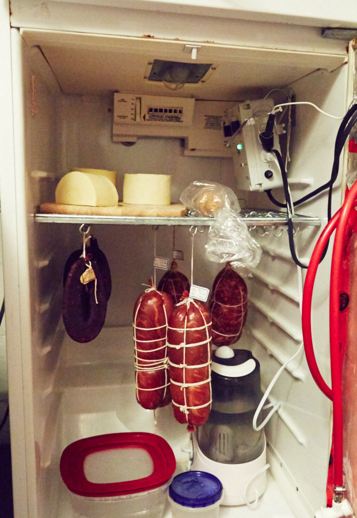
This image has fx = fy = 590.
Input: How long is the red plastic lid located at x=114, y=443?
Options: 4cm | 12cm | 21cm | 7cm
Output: 21cm
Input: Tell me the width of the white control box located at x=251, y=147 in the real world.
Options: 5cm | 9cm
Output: 9cm
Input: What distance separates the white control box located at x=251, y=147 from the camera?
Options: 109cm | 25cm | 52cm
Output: 109cm
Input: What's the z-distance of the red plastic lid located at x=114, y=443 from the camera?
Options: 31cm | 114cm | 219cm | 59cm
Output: 114cm
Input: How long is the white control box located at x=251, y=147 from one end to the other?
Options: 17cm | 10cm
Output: 17cm
